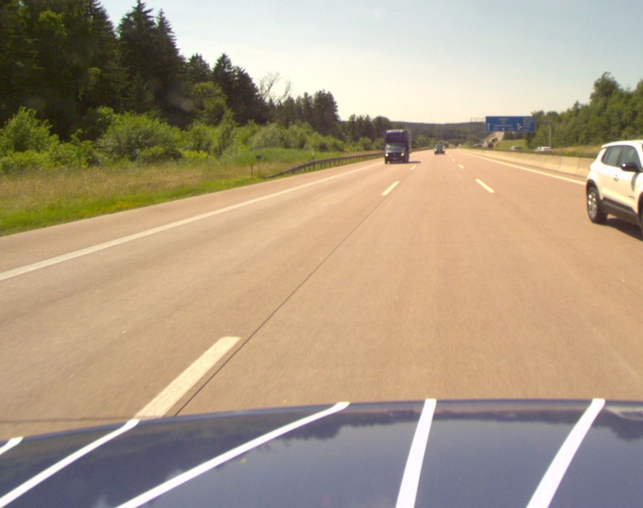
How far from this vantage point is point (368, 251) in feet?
26.4

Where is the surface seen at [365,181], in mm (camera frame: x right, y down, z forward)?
(2212, -3370, 23429)

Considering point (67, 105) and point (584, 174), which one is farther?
point (67, 105)

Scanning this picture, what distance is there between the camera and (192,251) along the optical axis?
30.2 feet

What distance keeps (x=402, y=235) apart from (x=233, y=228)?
410 centimetres

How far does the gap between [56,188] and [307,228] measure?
48.1 ft

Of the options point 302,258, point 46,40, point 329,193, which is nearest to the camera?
point 302,258

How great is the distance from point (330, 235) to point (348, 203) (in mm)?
5289

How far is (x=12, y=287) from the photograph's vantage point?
25.0ft

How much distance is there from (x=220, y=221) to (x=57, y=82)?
53365mm

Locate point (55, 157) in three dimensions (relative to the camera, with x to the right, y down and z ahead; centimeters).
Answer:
(-1647, -650, 3583)

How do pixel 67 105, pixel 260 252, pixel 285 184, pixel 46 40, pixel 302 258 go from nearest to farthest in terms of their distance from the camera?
pixel 302 258 → pixel 260 252 → pixel 285 184 → pixel 46 40 → pixel 67 105

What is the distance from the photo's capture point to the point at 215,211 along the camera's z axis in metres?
14.7

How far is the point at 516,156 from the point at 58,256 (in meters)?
35.8

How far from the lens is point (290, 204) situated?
1529 centimetres

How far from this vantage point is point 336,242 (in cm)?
905

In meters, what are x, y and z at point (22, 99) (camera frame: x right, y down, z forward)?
(-26.70, -14.64, 51.08)

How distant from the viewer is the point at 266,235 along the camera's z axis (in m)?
10.3

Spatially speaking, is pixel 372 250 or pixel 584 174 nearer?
pixel 372 250

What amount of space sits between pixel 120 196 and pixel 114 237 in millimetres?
8370

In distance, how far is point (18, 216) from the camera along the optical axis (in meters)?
15.1

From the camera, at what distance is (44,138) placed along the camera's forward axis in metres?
37.4

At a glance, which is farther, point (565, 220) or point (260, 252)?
point (565, 220)
